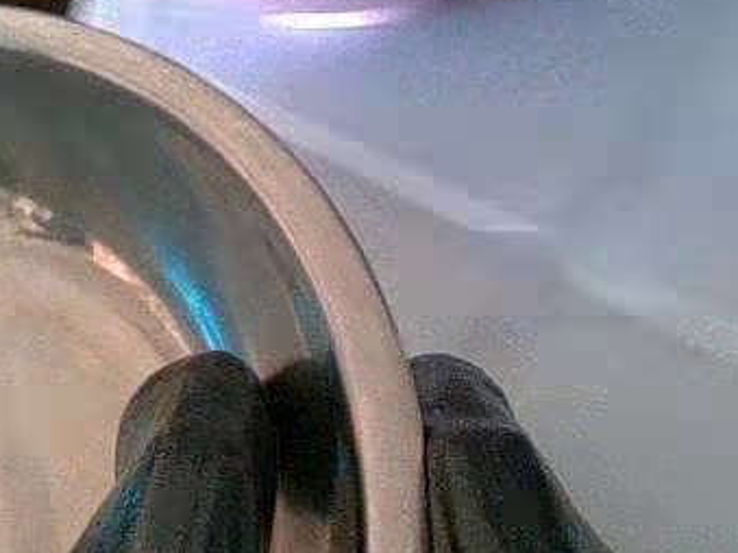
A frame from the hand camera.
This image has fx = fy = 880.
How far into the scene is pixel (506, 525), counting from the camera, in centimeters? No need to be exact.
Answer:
About 7 centimeters.
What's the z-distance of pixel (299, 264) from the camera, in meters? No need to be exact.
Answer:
The camera is 0.09 meters from pixel (299, 264).
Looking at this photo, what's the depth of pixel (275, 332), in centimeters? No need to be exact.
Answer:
Its depth is about 10 centimeters.
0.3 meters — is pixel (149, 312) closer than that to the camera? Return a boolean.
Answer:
true
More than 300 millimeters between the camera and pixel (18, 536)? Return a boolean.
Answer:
false
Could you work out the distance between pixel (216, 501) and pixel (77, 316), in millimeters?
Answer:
It comes to 68 millimeters.
